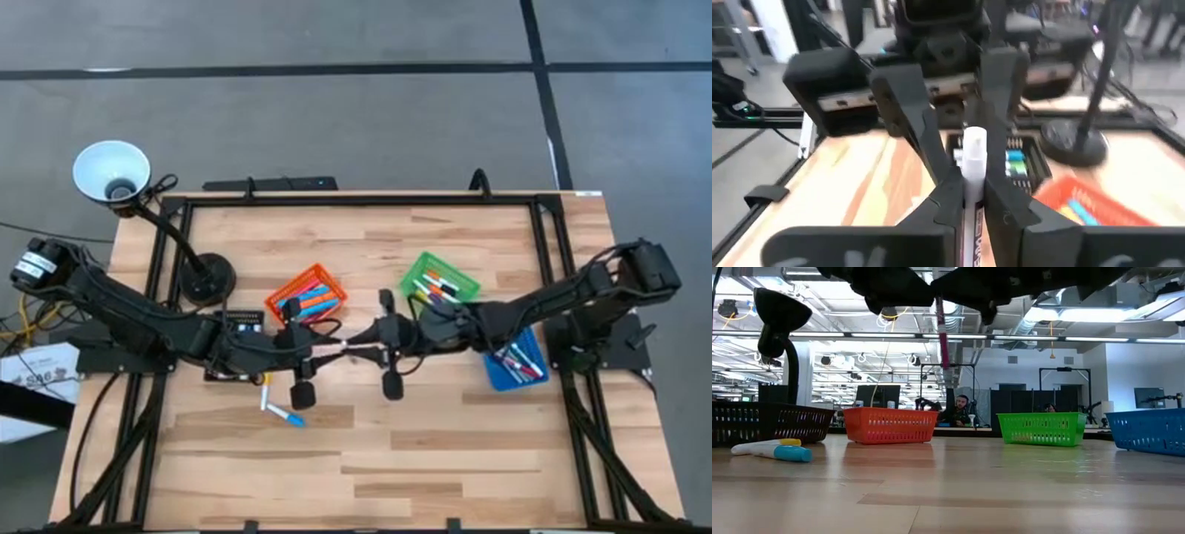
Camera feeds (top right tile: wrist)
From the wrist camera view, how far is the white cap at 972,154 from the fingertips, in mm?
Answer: 21 mm
